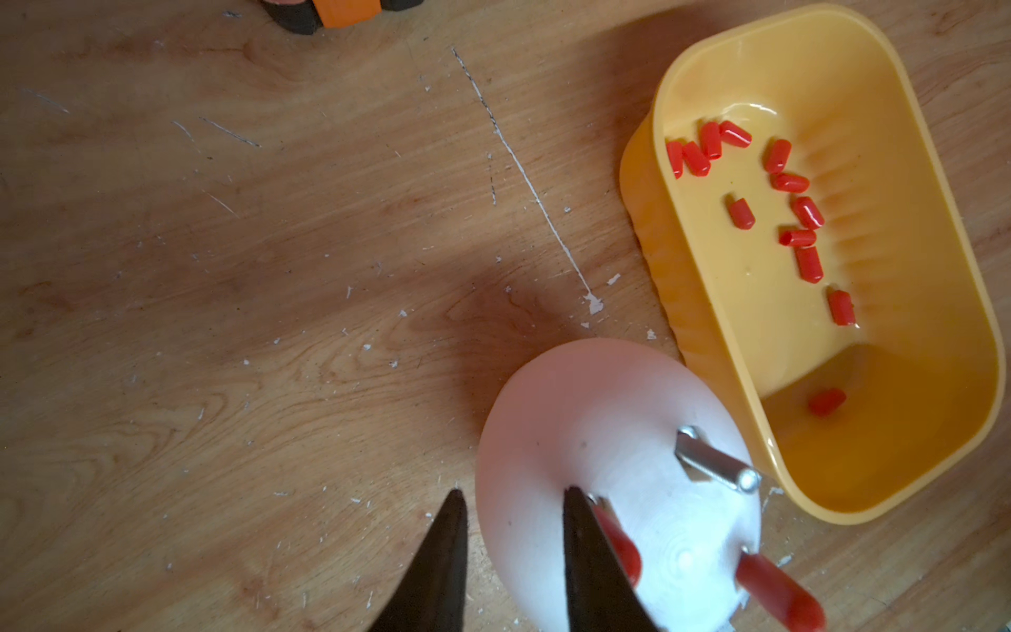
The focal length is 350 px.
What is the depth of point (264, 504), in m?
0.191
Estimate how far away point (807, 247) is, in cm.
25.2
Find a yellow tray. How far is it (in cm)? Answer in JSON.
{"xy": [802, 75], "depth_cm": 22.5}
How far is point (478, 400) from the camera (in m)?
0.214
